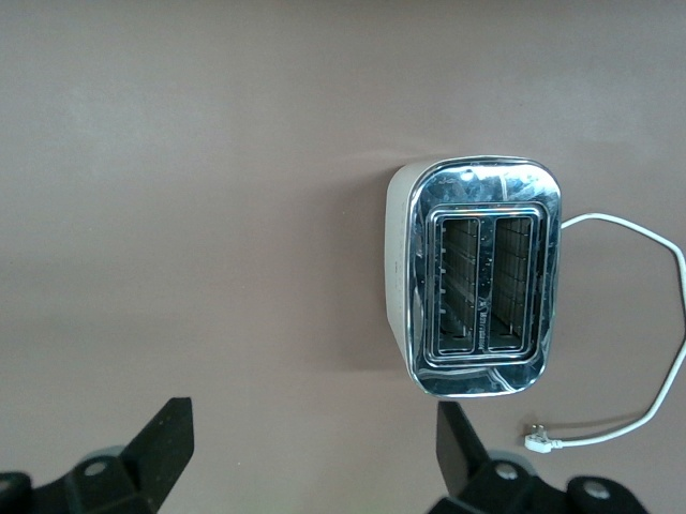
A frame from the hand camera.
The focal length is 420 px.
Query: How far away from the viewer does pixel [550, 271] sit? Answer in a sentence.
Result: Its depth is about 40.8 cm.
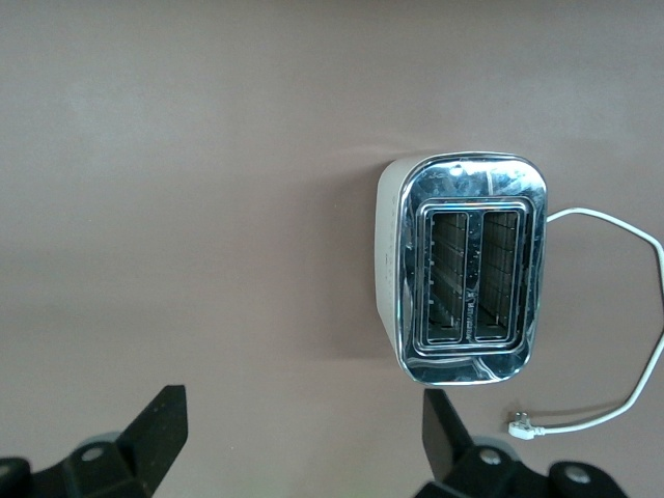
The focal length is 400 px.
Query: How far away from the viewer does pixel [58, 91] sit? Answer in a sentence.
Result: Its depth is about 51.8 cm.
